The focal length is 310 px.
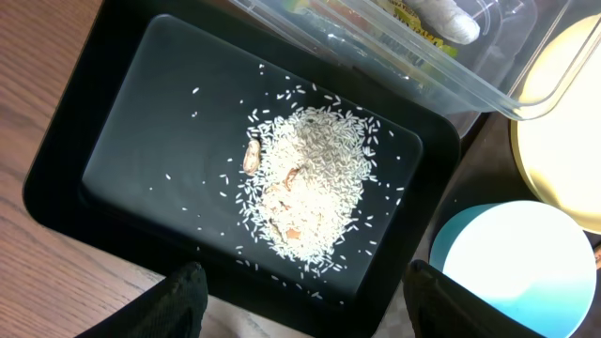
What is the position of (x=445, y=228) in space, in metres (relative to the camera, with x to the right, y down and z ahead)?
(0.120, 0.050, 0.256)

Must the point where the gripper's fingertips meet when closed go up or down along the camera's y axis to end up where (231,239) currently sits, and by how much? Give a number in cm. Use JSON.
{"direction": "down", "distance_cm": 2.5}

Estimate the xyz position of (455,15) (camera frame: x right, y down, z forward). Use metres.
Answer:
(0.111, -0.112, 0.220)

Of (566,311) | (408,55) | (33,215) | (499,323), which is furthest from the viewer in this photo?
(566,311)

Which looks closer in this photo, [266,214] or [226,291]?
[226,291]

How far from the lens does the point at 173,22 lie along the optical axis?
0.242 metres

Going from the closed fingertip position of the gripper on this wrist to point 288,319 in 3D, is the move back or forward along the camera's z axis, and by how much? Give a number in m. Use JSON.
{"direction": "forward", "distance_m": 0.131}

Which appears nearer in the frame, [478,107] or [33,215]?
[478,107]

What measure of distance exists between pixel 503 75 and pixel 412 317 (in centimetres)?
25.6

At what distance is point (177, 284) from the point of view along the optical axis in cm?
7.9

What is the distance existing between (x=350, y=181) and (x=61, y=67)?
250mm

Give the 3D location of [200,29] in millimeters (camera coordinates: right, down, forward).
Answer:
(-82, -112, 242)

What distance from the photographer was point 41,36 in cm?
23.8

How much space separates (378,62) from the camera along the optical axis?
23.6cm

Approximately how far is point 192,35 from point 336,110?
0.430 ft

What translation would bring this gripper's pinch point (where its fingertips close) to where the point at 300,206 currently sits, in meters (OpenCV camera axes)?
(-0.001, -0.004, 0.153)

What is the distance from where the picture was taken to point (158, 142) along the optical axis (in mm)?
246

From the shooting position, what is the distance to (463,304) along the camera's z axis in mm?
63

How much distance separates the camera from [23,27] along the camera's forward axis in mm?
237

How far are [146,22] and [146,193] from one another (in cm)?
13.7

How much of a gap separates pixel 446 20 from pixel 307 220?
18.6cm

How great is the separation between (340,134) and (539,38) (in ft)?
0.614

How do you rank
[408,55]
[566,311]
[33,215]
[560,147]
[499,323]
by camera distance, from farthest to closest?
[560,147] > [566,311] > [33,215] > [408,55] > [499,323]

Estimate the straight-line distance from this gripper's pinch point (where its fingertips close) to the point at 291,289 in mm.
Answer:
178

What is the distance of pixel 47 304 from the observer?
0.251m

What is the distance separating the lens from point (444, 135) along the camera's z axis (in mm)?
231

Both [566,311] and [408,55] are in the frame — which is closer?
[408,55]
